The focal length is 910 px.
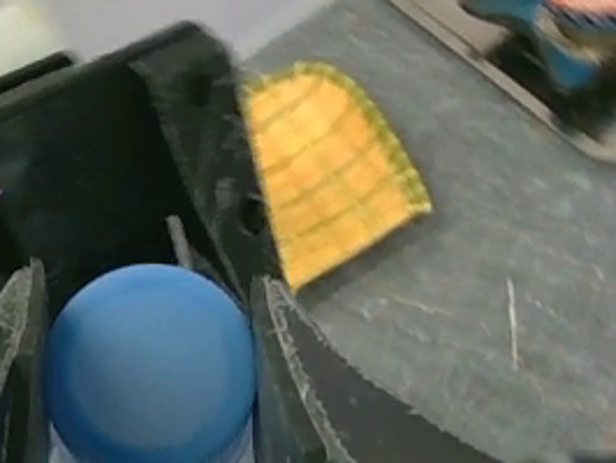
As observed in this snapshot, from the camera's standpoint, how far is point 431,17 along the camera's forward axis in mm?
822

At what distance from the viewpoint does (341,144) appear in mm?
744

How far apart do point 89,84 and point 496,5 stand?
2.006 ft

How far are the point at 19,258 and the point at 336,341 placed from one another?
46.5 cm

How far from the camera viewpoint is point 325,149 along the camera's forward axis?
29.56 inches

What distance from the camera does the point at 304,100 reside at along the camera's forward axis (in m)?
0.780

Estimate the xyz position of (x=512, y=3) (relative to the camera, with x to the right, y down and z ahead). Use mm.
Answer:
(163, -185, 752)

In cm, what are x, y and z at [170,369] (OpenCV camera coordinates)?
(-1.7, 1.7, 11.1)

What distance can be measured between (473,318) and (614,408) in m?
0.104

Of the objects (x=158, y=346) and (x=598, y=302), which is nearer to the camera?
(x=158, y=346)

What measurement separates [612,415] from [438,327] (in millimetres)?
121

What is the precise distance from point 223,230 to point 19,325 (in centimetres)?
9.8

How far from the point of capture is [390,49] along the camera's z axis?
816mm

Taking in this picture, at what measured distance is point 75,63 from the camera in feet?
0.690

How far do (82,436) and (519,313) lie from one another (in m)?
0.574

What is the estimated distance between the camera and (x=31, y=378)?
10.1 cm

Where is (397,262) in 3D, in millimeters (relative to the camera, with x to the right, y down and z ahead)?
(63, 22, 683)

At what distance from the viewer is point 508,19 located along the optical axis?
0.758m

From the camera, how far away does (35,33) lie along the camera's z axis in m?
0.204
